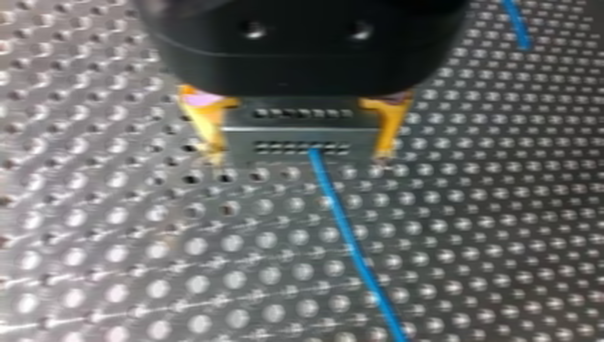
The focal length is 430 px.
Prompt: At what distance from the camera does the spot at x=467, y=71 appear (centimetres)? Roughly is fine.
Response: 34 cm.

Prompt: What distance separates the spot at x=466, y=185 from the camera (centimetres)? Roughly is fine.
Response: 30 cm.

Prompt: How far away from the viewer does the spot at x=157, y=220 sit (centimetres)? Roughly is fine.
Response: 23 cm.

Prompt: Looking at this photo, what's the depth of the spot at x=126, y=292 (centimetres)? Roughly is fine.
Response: 21 cm.

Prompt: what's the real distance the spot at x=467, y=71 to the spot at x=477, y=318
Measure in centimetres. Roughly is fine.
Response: 18 cm.

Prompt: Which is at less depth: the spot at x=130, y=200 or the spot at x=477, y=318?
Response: The spot at x=130, y=200.

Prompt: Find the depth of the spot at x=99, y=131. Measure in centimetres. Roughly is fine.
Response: 24 cm.

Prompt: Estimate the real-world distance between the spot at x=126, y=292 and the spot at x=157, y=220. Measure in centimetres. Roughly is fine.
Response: 4 cm.

